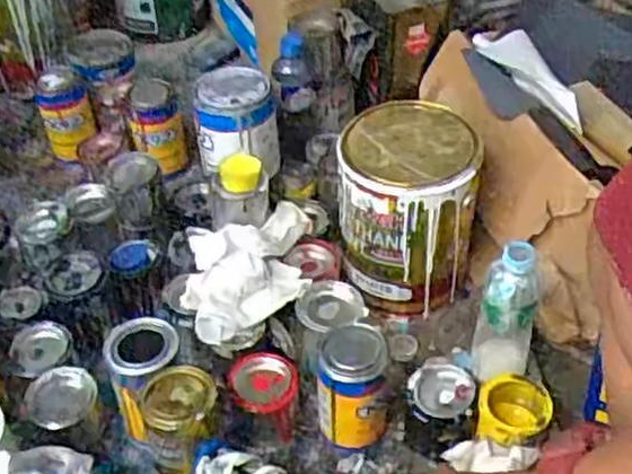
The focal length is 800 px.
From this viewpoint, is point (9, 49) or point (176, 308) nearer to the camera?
point (176, 308)

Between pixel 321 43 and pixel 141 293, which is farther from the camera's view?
pixel 321 43

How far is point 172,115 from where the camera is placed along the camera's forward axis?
1115 millimetres

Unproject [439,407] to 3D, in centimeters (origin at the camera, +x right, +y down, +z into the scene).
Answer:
(12.6, 17.5, 81.5)

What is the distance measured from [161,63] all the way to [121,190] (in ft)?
1.460

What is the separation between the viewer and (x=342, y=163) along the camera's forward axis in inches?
35.05

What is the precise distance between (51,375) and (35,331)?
0.249ft

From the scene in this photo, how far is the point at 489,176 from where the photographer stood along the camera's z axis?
100.6 centimetres

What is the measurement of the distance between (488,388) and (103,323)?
436 mm

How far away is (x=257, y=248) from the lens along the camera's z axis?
95.0 cm

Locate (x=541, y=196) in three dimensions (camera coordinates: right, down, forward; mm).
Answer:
(263, -47, 929)

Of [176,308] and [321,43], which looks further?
[321,43]

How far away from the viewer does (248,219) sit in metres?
0.978

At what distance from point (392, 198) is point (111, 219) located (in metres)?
0.376

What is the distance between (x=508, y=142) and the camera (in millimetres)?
974

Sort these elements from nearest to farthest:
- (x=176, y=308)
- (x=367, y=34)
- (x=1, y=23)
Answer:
1. (x=176, y=308)
2. (x=367, y=34)
3. (x=1, y=23)

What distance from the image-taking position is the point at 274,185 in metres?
1.037

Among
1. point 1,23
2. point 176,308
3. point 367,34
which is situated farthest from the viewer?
point 1,23

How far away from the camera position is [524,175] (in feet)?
3.128

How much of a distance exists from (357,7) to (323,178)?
0.238m

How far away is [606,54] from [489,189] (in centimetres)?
29.8

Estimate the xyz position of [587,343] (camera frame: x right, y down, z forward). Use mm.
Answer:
(318, 125, 931)

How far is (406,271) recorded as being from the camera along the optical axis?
938 millimetres
